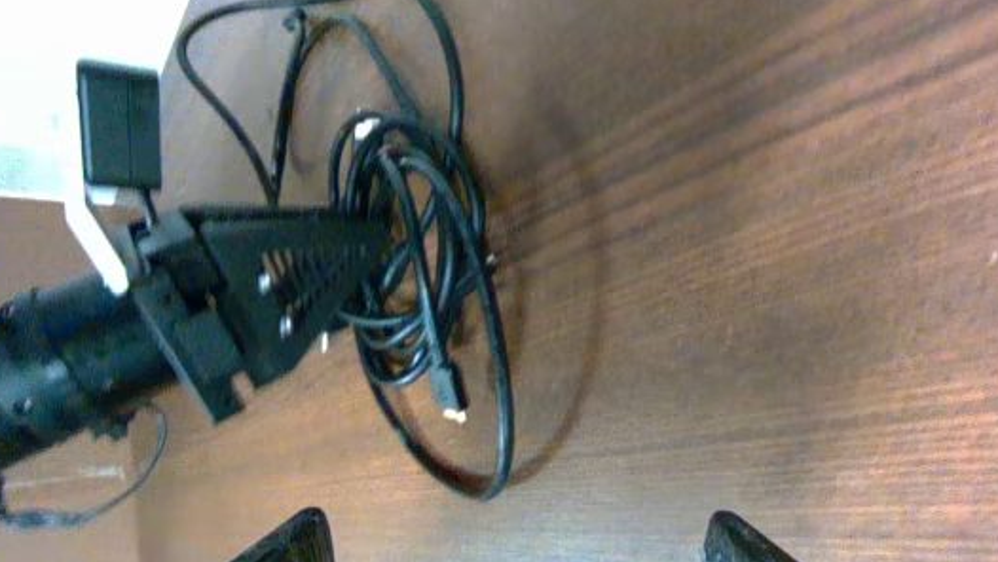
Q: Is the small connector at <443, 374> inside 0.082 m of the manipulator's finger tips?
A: No.
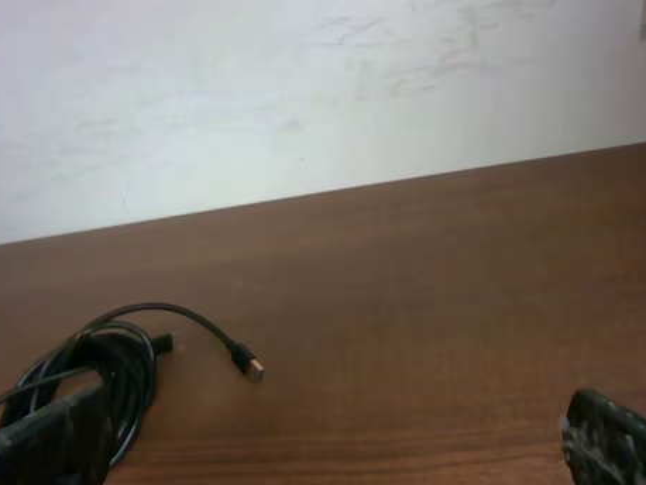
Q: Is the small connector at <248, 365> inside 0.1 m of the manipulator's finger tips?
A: No.
